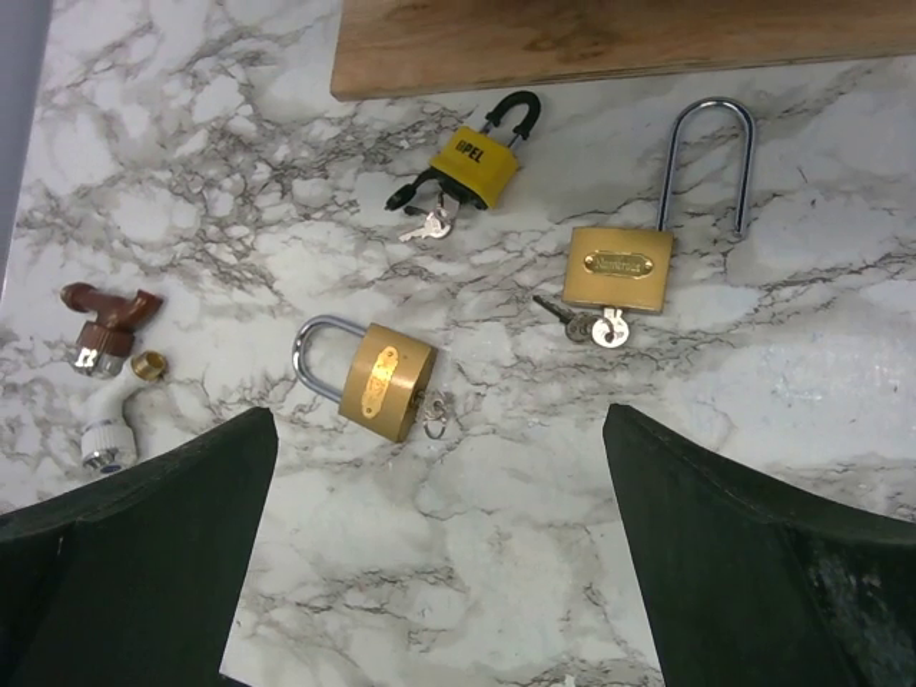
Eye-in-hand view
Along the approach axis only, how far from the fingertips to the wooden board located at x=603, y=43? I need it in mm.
About 276 mm.
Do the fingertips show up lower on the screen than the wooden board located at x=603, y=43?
Yes.
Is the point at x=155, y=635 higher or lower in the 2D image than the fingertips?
In the 2D image, the point at x=155, y=635 appears lower than the fingertips.
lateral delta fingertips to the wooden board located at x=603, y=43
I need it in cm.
Approximately 9.4 cm right.
